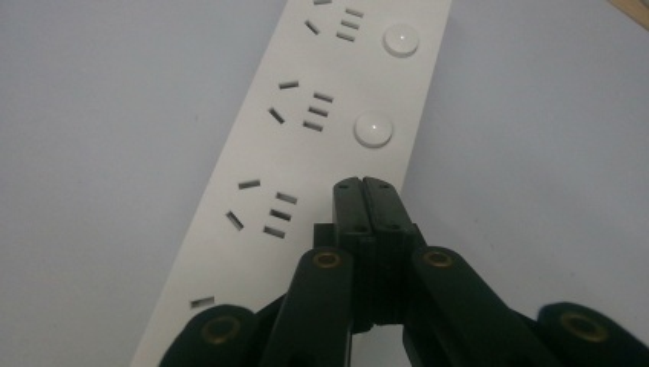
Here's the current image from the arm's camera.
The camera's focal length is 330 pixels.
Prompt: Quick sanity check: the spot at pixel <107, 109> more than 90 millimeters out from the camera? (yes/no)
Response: Yes.

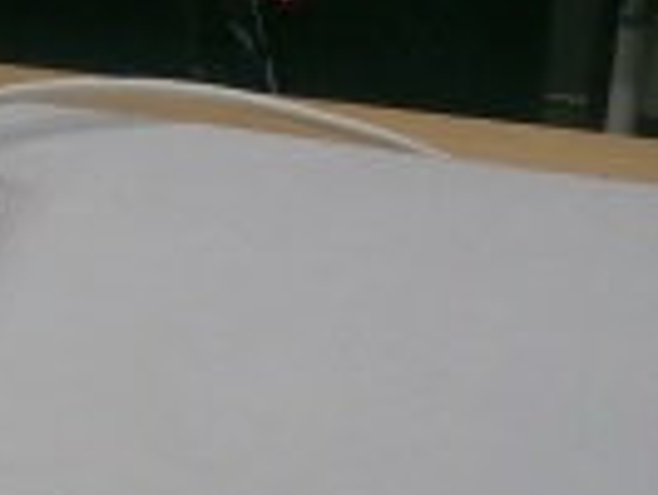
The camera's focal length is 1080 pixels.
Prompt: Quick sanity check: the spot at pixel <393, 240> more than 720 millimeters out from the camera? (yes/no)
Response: No.

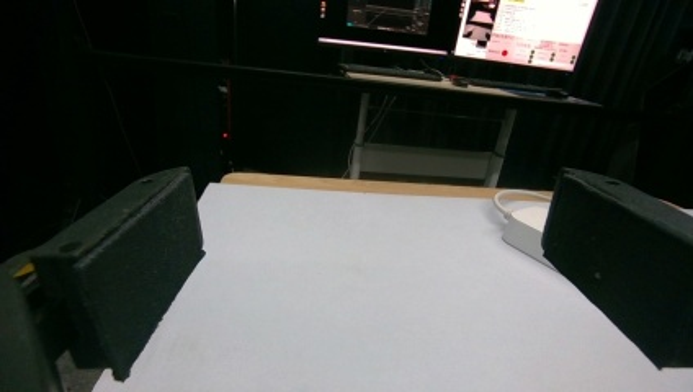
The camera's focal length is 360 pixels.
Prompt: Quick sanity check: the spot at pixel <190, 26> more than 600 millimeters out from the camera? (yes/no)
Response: Yes.

